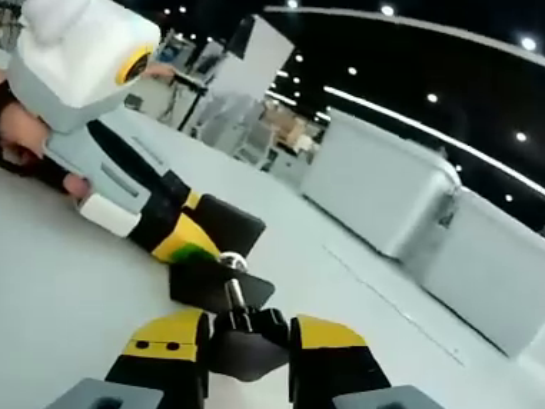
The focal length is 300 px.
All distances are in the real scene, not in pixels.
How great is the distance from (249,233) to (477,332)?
626 mm

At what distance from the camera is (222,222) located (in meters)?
0.197

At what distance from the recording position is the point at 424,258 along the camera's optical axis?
0.713 m

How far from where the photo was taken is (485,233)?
0.546m

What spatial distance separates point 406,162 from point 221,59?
1462mm

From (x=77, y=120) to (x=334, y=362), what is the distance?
0.157 meters

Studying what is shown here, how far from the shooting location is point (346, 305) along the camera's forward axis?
30.4 cm

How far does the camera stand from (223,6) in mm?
1686

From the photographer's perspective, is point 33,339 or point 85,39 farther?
point 85,39

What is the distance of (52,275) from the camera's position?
0.363ft

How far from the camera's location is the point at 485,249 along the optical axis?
0.543 metres

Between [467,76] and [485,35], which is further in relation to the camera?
[467,76]

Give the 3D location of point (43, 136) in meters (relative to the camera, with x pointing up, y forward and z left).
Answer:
(0.032, 0.122, 0.119)

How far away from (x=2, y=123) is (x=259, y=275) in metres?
0.224

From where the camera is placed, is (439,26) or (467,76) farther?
(467,76)

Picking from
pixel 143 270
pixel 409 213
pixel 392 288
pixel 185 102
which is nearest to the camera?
pixel 143 270

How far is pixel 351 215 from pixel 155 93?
65.84 inches

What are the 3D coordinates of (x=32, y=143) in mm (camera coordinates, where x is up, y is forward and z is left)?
(29, 122, 128)

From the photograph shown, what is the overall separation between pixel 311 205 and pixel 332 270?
48.8cm

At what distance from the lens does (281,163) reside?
329.8 centimetres

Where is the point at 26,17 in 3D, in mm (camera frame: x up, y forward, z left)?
(86, 87, 118)

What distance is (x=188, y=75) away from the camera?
1699mm

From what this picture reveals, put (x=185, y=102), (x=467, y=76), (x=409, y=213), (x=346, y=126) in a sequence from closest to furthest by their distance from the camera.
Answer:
(x=409, y=213)
(x=346, y=126)
(x=185, y=102)
(x=467, y=76)
